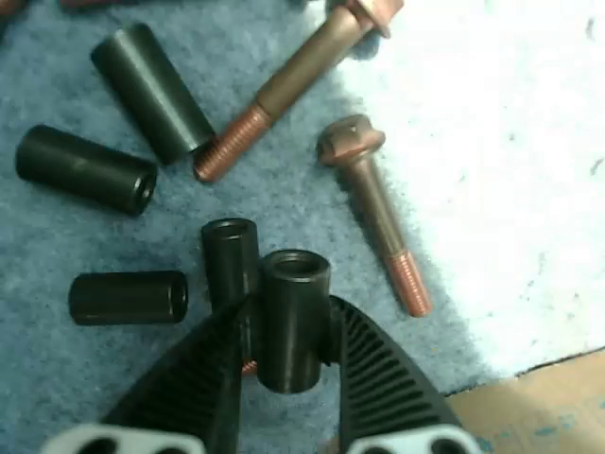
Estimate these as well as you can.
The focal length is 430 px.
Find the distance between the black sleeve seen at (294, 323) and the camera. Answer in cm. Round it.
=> Roughly 11 centimeters.
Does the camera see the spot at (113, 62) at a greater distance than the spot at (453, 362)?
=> No.
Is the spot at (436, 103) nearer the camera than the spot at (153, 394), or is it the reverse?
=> The spot at (153, 394).
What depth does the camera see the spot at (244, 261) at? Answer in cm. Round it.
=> Roughly 13 centimeters.
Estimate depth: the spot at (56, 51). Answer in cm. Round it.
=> Roughly 12 centimeters.
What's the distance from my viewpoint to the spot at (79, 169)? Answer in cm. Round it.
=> Roughly 12 centimeters.
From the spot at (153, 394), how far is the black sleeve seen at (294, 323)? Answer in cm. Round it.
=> Roughly 4 centimeters.
